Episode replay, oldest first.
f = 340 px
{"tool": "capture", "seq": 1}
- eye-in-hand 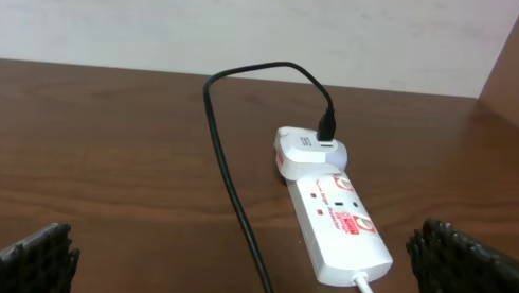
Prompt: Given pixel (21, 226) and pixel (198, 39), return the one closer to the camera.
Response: pixel (21, 226)

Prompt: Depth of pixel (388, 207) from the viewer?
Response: 380 millimetres

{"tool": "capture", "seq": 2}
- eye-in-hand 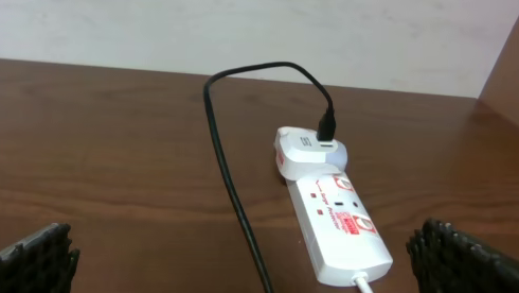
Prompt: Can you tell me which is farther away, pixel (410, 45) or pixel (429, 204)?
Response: pixel (410, 45)

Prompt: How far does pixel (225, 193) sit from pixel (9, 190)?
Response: 209 millimetres

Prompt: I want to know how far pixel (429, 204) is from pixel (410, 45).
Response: 355 millimetres

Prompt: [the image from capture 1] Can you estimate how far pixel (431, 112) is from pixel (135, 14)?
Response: 517 millimetres

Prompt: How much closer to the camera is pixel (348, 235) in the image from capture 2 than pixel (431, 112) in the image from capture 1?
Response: 290 millimetres

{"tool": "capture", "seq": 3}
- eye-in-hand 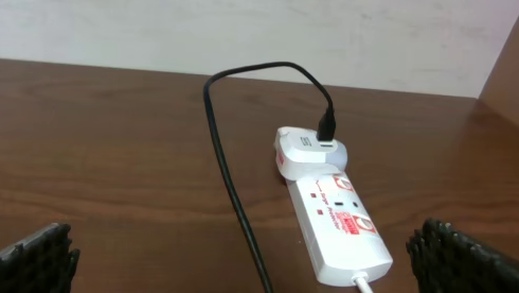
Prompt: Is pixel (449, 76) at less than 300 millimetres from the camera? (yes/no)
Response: no

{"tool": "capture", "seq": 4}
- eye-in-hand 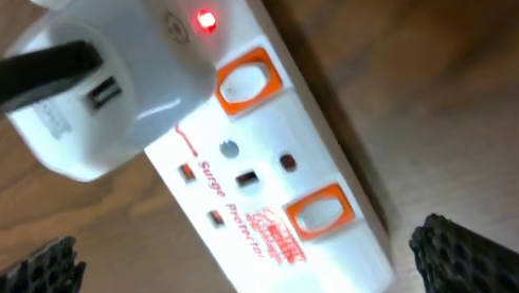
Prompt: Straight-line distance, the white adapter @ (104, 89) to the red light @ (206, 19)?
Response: 41 millimetres

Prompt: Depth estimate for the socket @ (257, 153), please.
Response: 126 millimetres

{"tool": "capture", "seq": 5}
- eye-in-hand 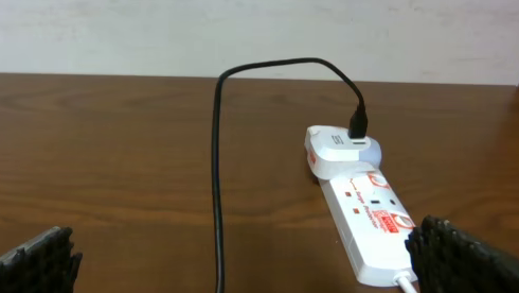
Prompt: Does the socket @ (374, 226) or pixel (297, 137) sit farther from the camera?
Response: pixel (297, 137)

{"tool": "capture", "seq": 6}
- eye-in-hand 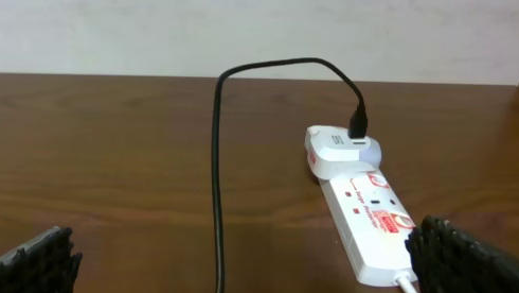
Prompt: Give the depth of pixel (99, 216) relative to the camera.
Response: 314 millimetres

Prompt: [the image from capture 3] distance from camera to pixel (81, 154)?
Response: 370 millimetres

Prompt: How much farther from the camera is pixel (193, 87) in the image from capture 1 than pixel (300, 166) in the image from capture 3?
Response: 201 millimetres

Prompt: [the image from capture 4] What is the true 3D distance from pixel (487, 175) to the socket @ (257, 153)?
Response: 84 millimetres

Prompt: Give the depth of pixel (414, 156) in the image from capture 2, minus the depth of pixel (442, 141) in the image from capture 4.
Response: 341 millimetres

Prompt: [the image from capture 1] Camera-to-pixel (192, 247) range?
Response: 294 millimetres

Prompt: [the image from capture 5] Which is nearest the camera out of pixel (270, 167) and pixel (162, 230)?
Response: pixel (162, 230)

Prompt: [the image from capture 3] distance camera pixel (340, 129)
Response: 502 millimetres

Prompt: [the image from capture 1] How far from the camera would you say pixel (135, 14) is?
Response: 532 millimetres

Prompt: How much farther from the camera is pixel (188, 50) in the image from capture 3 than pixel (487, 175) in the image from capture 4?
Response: 450 millimetres

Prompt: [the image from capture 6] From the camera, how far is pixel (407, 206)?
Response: 363 millimetres

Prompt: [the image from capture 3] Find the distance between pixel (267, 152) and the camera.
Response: 426 millimetres

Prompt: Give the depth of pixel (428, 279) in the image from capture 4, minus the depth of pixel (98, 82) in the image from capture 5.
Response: -476 millimetres

